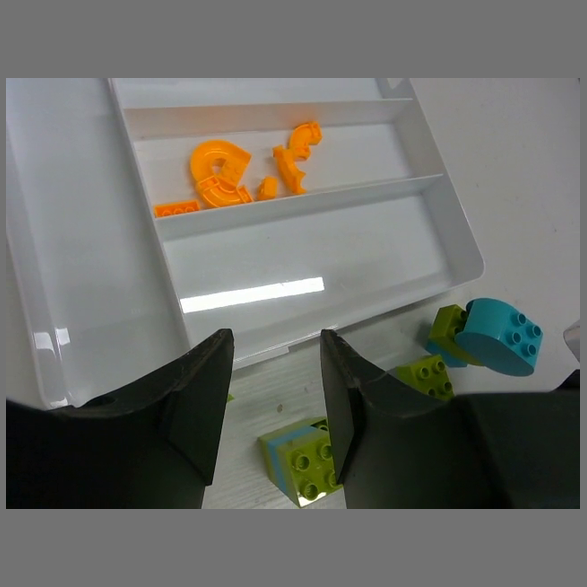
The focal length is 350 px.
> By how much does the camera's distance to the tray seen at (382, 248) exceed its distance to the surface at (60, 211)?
8.7 centimeters
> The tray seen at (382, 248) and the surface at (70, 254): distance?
24.5 centimeters
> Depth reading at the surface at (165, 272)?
23.1 centimeters
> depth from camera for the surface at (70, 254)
22.8 centimeters
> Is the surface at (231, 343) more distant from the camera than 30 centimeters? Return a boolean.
false
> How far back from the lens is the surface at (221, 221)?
25.4 centimeters
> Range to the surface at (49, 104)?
24.3 centimeters
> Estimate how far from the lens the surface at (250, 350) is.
25.6 centimeters
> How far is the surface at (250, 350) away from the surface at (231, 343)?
11.2 centimeters
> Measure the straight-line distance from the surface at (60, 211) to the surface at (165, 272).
8.2 centimeters
